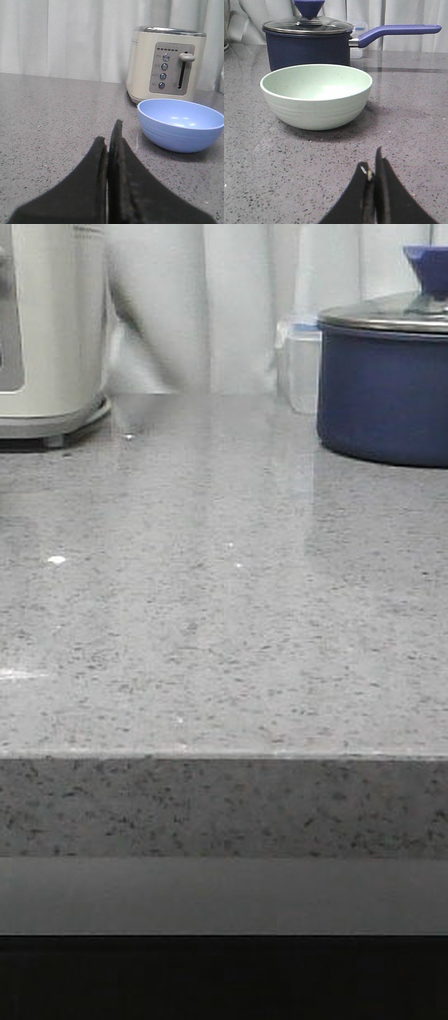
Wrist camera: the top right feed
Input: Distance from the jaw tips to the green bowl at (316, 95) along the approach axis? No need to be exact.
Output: 27 centimeters
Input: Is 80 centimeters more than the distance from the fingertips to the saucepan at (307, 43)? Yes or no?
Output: yes
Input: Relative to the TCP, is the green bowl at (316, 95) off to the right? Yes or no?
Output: no
